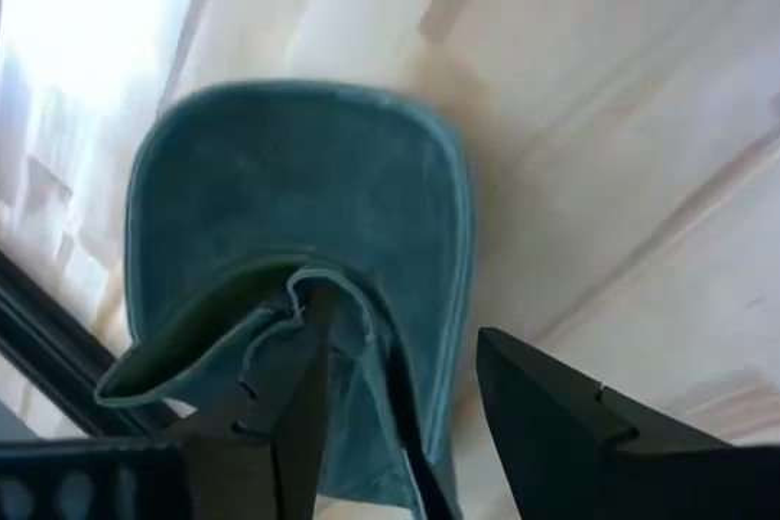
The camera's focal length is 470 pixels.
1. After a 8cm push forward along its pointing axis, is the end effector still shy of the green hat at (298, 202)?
Yes.
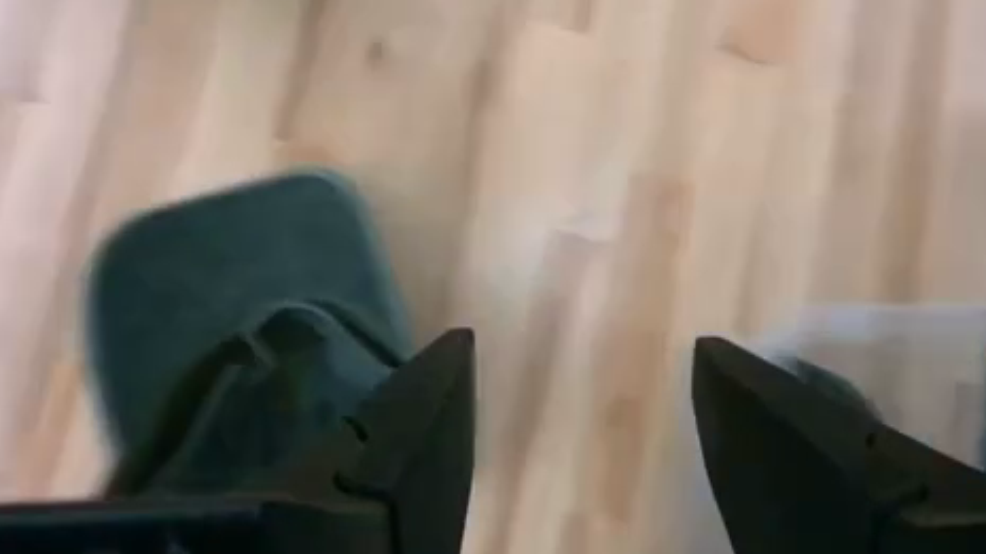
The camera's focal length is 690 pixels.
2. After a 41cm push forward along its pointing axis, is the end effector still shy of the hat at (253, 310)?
No.
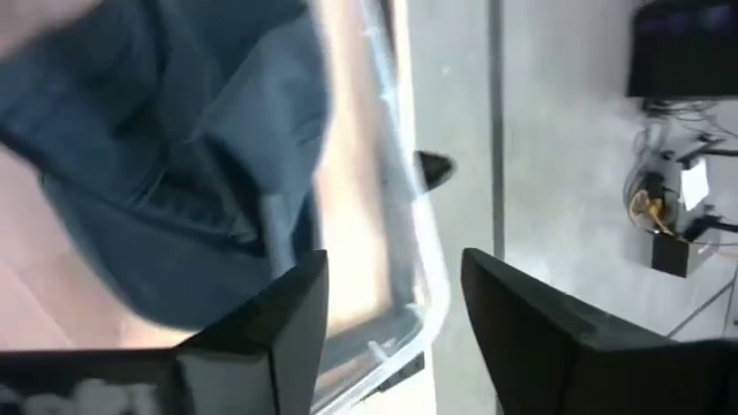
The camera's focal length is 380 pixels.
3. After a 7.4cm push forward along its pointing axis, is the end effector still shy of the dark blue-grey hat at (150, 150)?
Yes.
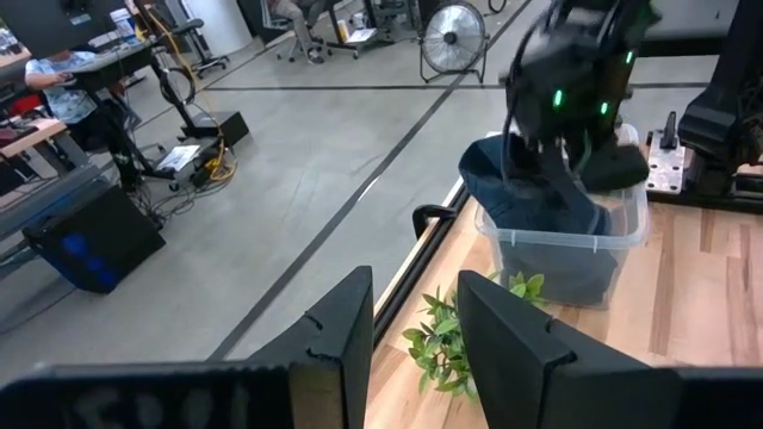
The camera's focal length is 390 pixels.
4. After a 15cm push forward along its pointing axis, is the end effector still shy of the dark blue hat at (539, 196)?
Yes.
